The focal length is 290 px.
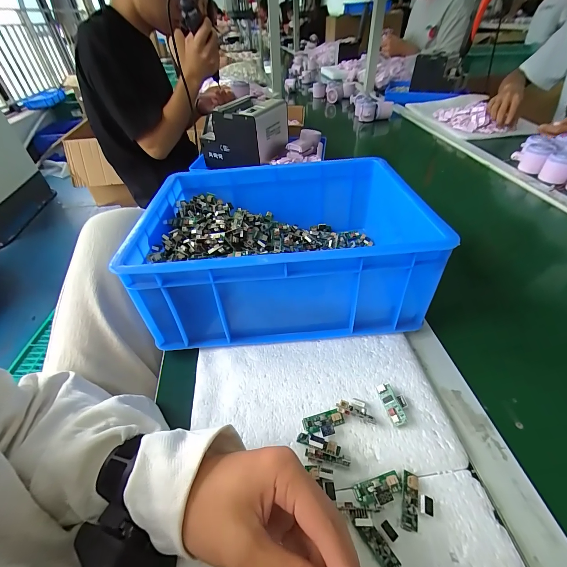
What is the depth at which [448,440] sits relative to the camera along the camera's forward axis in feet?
0.879

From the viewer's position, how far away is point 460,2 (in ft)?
4.658

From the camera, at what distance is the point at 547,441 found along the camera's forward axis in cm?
67.7

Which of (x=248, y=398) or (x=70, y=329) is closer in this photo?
(x=248, y=398)

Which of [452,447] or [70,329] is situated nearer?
[452,447]

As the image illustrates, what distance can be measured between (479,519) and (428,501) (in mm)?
40

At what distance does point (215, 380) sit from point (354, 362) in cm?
15.8

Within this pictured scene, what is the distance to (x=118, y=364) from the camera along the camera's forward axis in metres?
0.357

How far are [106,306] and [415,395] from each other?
0.374 meters

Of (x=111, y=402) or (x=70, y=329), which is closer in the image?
(x=111, y=402)

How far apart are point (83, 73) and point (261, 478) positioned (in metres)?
0.936

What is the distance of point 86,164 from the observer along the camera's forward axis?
122.3cm

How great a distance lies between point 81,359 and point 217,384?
169mm

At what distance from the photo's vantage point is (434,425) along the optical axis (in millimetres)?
278

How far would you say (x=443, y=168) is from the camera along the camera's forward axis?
1286 millimetres

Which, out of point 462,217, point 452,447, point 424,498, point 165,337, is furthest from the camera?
point 462,217

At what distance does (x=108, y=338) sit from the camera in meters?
0.351

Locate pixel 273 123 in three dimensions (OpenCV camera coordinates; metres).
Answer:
(-0.022, -0.348, 0.636)

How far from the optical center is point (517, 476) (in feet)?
0.837

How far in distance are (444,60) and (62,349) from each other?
1452mm

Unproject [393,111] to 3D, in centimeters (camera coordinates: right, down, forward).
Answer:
(39.1, -60.9, 103.4)

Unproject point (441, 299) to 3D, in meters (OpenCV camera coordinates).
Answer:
(0.748, 0.075, 1.378)

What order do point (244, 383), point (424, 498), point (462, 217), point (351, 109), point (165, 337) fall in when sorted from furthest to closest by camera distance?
1. point (462, 217)
2. point (351, 109)
3. point (165, 337)
4. point (244, 383)
5. point (424, 498)
